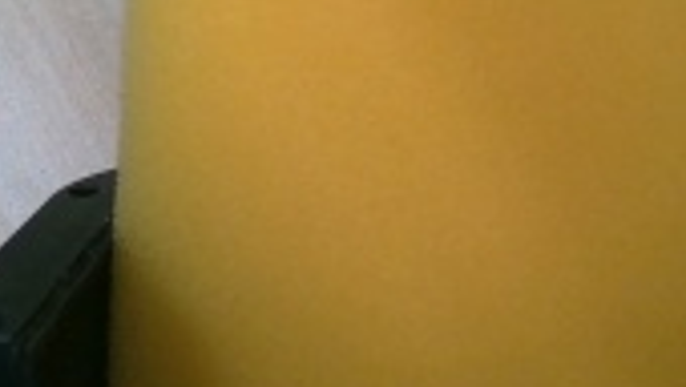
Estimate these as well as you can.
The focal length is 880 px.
[request] How far into the scene is the yellow sponge at column 494, row 195, counting from the camera in m? Leave out the unit.
[reply] 0.073
[request] What depth would a depth sensor at the camera report for the point at column 587, row 151 in m? Leave out the unit.
[reply] 0.072
[request] Could you estimate how far the point at column 296, row 308 is from the camera in m? Leave out the unit.
[reply] 0.074
[request] Which is nearer to us in this shot, the point at column 308, row 167 or the point at column 46, row 171?
[reply] point at column 308, row 167
[request] Give me the range from the camera to the point at column 417, row 296. Give it in m. Leave out the unit.
[reply] 0.073
[request] how far away is the point at column 417, row 296 from the yellow sponge at column 494, row 195
Give it in m. Leave out the unit.
[reply] 0.011
[request] Along the viewing direction, how far away is the point at column 38, row 6 in m? Leave out the unit.
[reply] 0.152
